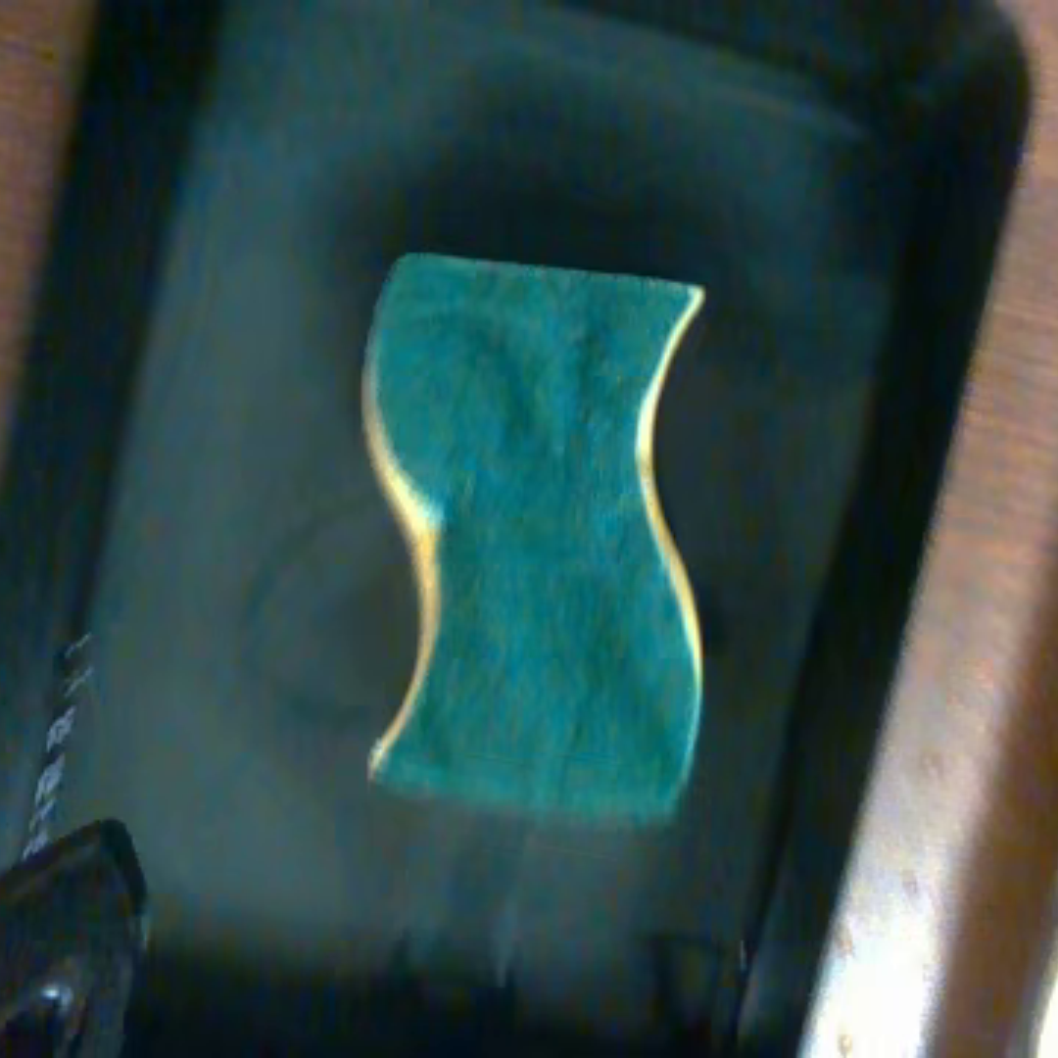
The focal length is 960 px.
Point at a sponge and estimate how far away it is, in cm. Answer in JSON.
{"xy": [521, 351], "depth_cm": 19.7}
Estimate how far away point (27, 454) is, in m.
0.21
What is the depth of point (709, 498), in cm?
23.3
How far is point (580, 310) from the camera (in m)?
0.20
